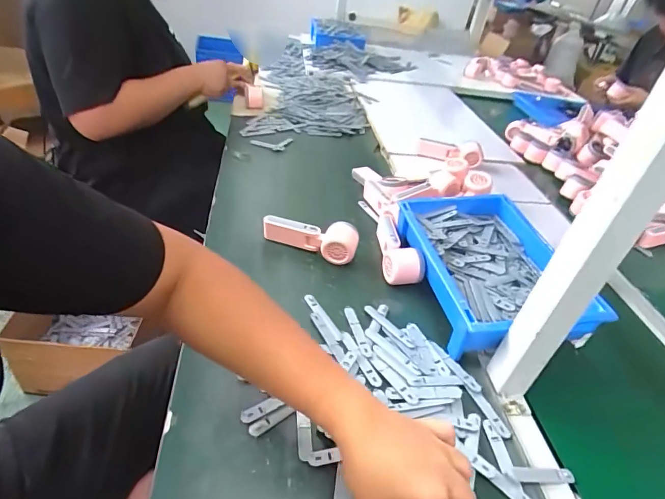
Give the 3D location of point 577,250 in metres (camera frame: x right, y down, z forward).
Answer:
(0.247, 0.001, 0.409)

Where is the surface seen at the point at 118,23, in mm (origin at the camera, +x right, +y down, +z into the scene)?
(-530, -560, 1003)

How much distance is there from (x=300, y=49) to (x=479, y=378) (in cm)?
164.6

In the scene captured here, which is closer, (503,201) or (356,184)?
(503,201)

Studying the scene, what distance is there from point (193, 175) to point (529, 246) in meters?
0.775

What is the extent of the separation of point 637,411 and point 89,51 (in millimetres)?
1440

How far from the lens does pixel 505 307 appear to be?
1.911 feet

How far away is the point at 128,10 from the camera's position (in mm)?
993

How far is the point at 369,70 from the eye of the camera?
5.495ft

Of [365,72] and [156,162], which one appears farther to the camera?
[365,72]

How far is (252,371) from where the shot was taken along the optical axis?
37.9cm

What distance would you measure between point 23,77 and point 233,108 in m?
1.409

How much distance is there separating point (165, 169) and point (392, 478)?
907 millimetres

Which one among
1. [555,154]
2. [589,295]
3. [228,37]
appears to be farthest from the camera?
[228,37]

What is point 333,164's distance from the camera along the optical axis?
1.085 meters

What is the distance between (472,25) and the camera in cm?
220.8

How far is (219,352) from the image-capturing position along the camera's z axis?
0.386 metres

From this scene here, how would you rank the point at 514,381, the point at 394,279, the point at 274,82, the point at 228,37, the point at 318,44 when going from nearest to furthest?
the point at 514,381 < the point at 394,279 < the point at 274,82 < the point at 318,44 < the point at 228,37

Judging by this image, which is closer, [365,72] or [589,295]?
[589,295]

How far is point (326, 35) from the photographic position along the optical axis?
1.796 m

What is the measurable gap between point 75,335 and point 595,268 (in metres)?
1.385

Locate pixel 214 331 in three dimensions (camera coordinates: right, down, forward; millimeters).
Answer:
(-108, 76, 373)

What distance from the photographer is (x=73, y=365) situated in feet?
3.466
